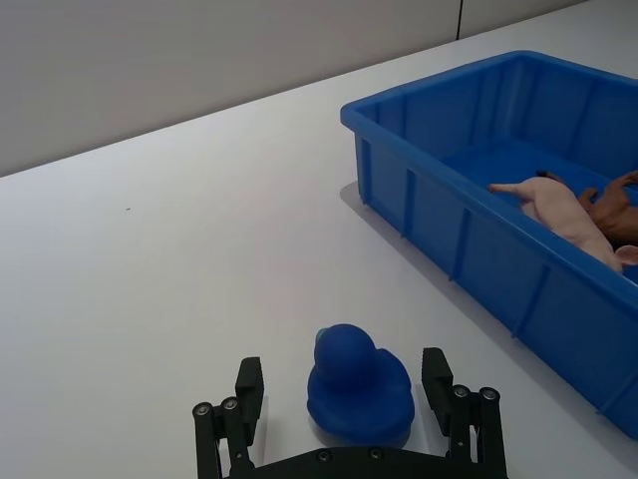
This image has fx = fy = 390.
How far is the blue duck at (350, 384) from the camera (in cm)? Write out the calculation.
Real size ≈ 4.4 cm
Edge pixels: (308, 383), (411, 386)
Apparent size = sqrt((411 - 308)^2 + (386 - 383)^2) = 103 px
Depth = focal length * real size / apparent size = 390 * 4.4 / 103 = 16.7 cm
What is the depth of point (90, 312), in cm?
24.0
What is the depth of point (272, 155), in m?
0.36
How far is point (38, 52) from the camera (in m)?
0.35
